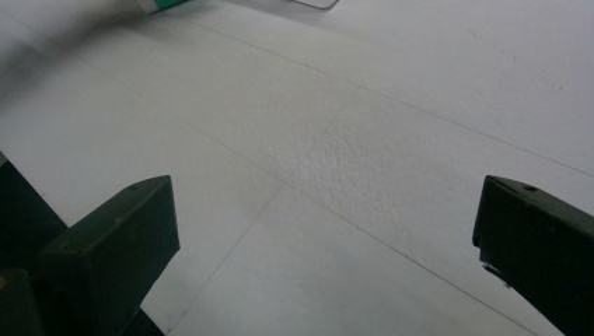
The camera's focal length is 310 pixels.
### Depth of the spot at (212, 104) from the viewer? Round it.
Roughly 10 in

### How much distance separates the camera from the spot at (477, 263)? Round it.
Roughly 6 in

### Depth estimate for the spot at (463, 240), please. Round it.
Roughly 6 in

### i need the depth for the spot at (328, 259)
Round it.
Roughly 7 in

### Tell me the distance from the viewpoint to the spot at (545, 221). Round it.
Roughly 3 in

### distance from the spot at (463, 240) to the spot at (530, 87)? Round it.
Roughly 5 in

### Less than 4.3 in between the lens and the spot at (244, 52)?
Nope

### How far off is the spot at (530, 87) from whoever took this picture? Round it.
Roughly 8 in

